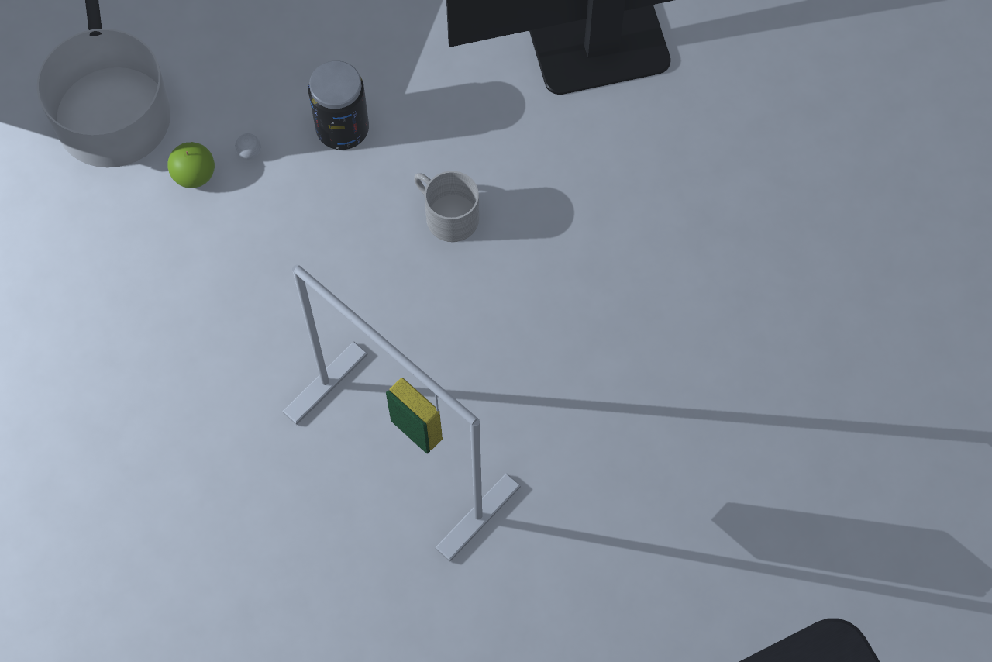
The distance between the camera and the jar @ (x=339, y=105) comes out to 2.78 m.
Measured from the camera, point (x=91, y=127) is 2.92 m away.
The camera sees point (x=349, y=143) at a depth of 2.89 m.
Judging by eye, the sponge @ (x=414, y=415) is 2.36 m from the camera.
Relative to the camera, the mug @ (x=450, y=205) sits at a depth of 2.87 m.
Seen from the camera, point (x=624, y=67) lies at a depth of 2.96 m.
